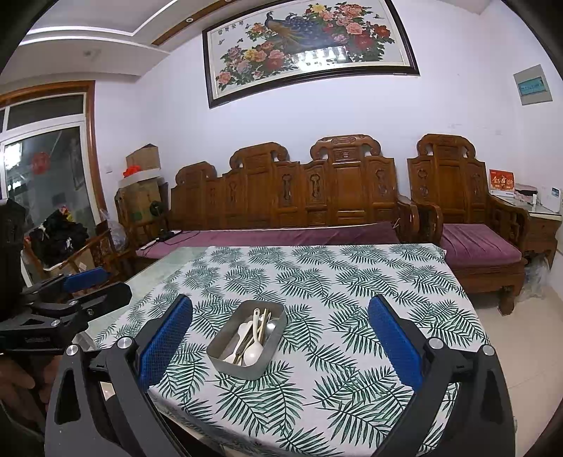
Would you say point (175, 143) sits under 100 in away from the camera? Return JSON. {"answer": true}
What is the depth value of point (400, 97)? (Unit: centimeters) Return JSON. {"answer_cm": 117.2}
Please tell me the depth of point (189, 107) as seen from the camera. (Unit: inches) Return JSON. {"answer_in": 69.2}
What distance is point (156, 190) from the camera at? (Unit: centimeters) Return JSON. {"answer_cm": 204.4}
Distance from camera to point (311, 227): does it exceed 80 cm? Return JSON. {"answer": true}
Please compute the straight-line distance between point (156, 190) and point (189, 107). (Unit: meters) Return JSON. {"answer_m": 0.952}
